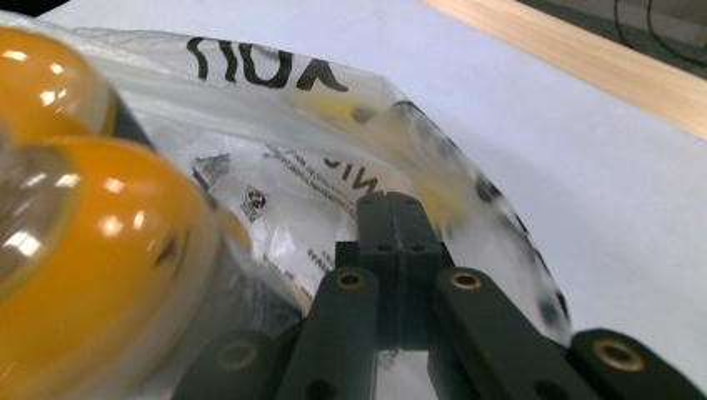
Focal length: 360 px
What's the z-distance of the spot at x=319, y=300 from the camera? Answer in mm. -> Maybe 66 mm.
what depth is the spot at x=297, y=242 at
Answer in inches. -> Roughly 7.6 in from the viewpoint.
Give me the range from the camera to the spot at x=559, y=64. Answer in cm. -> Roughly 26.0 cm from the viewpoint.
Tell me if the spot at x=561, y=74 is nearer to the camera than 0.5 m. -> yes
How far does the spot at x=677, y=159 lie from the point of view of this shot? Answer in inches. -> The camera is 7.8 in from the spot at x=677, y=159.
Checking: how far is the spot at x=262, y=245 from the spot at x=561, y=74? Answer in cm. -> Looks like 21.9 cm.
